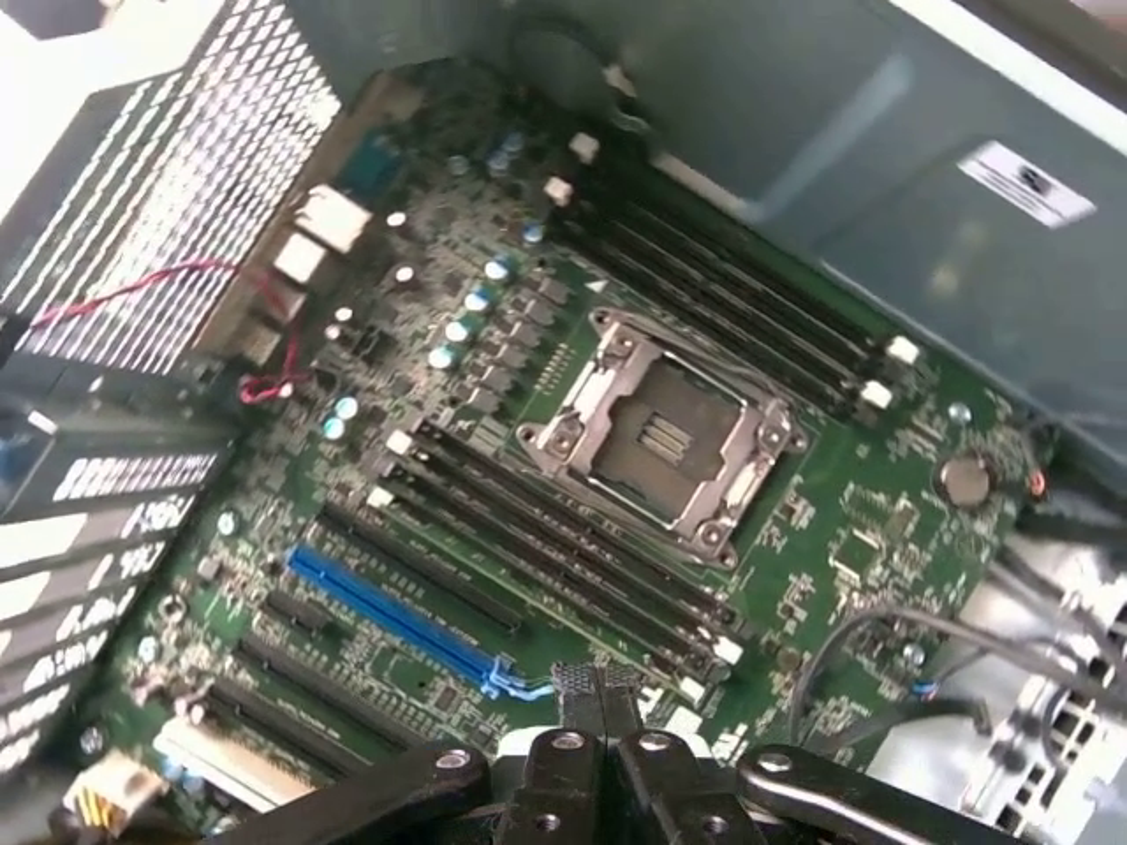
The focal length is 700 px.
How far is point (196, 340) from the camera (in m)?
0.244
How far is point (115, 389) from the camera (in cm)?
21.6
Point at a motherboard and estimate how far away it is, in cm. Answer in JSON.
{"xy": [585, 426], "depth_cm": 27.5}
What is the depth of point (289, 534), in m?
0.279
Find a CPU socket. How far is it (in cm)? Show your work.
Location: (675, 448)
Edges: (571, 390), (761, 486)
Size in the image = sqrt((761 - 571)**2 + (486 - 390)**2) = 213 px
Real size ~ 8.6 cm
Depth = focal length * real size / size in the image = 700 * 8.6 / 213 = 28.3 cm
